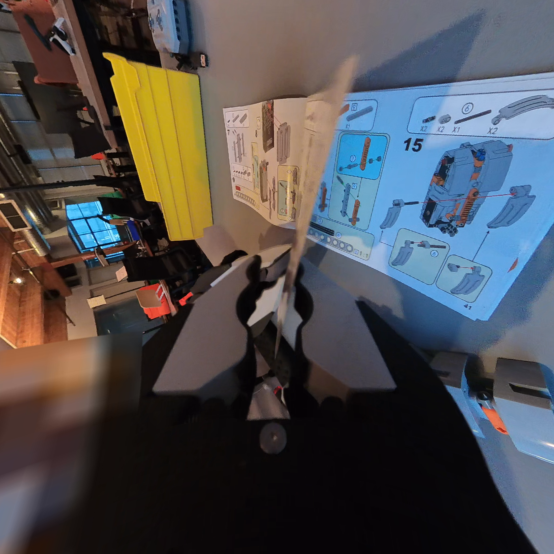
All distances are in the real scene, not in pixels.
* **Euclidean the spot at pixel (x=300, y=231)–the spot at pixel (x=338, y=449):** 9.3 centimetres
* **dist the spot at pixel (x=258, y=8) to the spot at pixel (x=531, y=503):** 46.3 centimetres
* **direct distance the spot at pixel (x=523, y=69)–the spot at pixel (x=158, y=37):** 47.4 centimetres
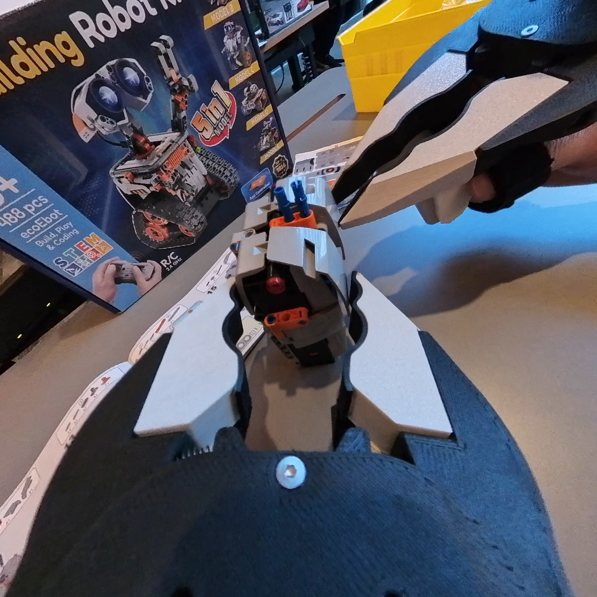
* **Euclidean the spot at pixel (x=134, y=237)–the spot at pixel (x=84, y=86):** 13.0 centimetres
* **dist the spot at pixel (x=519, y=195) to the spot at pixel (x=162, y=578):** 19.2 centimetres
* **direct distance the spot at pixel (x=378, y=277)–the spot at pixel (x=494, y=252):** 9.2 centimetres
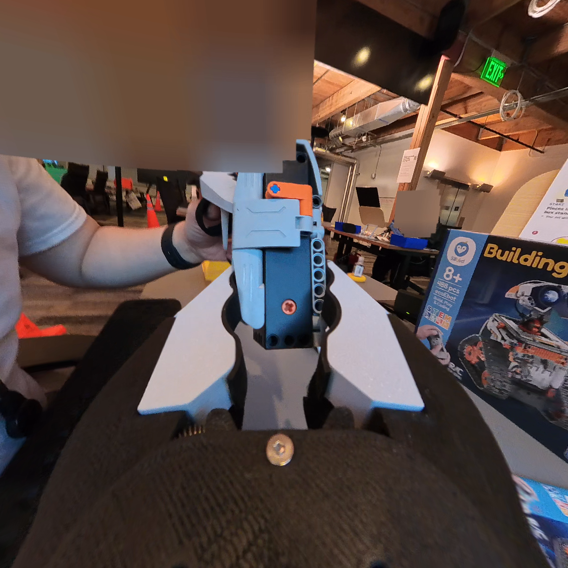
* **Euclidean the spot at pixel (x=447, y=277)–the spot at pixel (x=191, y=370):** 43.8 centimetres
* **dist the spot at pixel (x=392, y=104) to the spot at pixel (x=186, y=187):** 387.8 centimetres
* **direct distance the spot at pixel (x=398, y=392)–the spot at pixel (x=516, y=74):** 540.0 centimetres
